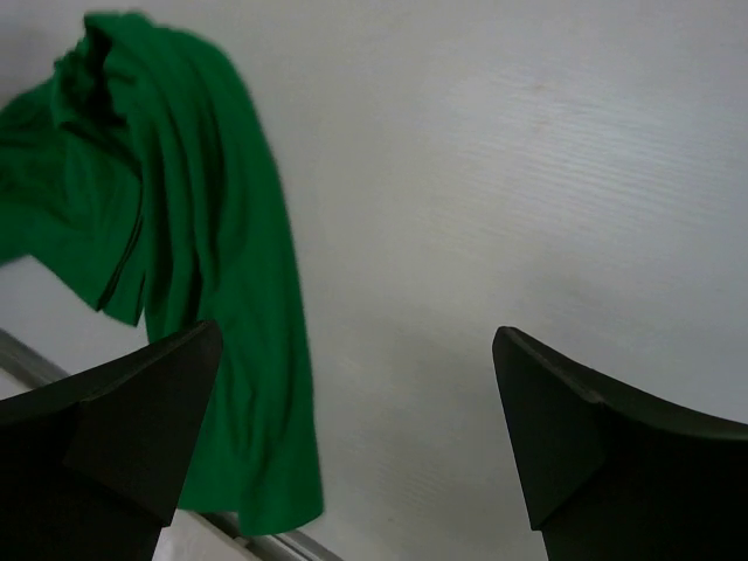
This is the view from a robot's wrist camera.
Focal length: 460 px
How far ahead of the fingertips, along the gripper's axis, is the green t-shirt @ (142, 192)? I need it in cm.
17.8 centimeters
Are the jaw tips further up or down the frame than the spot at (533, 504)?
up
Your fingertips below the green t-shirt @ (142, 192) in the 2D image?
yes
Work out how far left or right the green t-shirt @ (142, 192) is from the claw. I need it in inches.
left by 6.4 inches
